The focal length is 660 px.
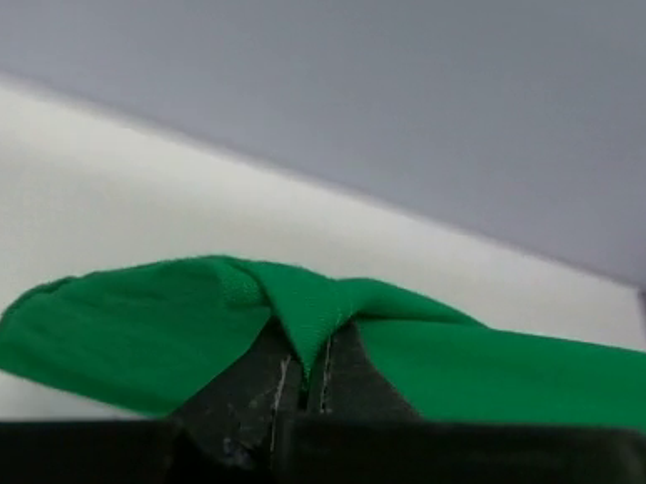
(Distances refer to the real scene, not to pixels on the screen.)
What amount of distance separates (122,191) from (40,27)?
0.17m

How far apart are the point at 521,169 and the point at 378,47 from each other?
0.858ft

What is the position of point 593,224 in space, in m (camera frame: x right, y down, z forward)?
(0.367, -0.024, 0.876)

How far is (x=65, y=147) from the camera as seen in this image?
2.146 feet

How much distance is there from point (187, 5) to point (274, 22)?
2.98 inches

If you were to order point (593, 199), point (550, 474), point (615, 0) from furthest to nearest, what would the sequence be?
point (593, 199) > point (615, 0) > point (550, 474)

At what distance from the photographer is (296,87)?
2.141 feet

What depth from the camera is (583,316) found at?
37.19 inches

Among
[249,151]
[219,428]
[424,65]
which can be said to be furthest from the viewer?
[249,151]

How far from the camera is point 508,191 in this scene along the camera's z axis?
0.81 m

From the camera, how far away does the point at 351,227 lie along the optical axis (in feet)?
2.61

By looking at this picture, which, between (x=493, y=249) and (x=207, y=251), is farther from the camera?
(x=493, y=249)

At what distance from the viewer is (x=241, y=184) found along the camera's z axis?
74.1cm

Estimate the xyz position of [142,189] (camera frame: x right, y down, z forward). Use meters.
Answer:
(-0.184, -0.054, 0.677)

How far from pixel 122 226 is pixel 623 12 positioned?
0.50 meters

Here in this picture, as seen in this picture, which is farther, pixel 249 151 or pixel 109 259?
pixel 249 151

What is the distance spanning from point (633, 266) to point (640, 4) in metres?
0.53

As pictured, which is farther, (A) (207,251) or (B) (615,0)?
(A) (207,251)

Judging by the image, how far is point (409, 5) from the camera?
56.0cm

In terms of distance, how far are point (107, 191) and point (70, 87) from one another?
0.358ft

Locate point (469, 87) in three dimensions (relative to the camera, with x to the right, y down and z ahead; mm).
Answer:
(146, -153, 647)

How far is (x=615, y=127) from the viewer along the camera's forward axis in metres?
0.69

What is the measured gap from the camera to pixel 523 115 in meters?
0.68
